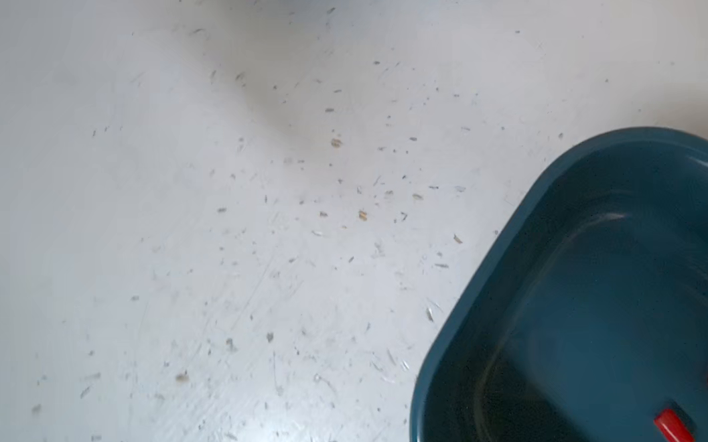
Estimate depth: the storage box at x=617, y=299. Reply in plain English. 19.8 cm.
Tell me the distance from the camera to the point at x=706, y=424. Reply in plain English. It's 16.9 cm away.
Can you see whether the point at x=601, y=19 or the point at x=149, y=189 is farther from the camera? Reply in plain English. The point at x=149, y=189 sits farther back.
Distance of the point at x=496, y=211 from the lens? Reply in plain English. About 23.3 cm.
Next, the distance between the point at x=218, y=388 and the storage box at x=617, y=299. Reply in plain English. Roughly 21.7 cm in a straight line.
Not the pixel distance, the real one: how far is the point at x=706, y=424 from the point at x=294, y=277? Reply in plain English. Roughly 22.1 cm.
